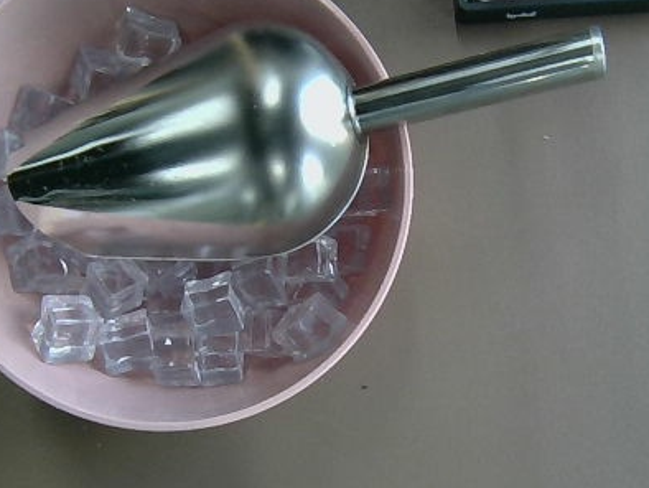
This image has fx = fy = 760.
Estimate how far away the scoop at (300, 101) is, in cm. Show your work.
Real size: about 7.4 cm
Edges: (263, 27), (350, 201)
Size in the image = sqrt((350 - 263)^2 + (201 - 27)^2) = 195 px
Distance from the camera = focal length * real size / size in the image = 760 * 7.4 / 195 = 28.8 cm
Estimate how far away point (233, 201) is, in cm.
30.4
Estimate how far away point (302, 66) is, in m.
0.290
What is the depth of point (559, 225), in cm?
40.7
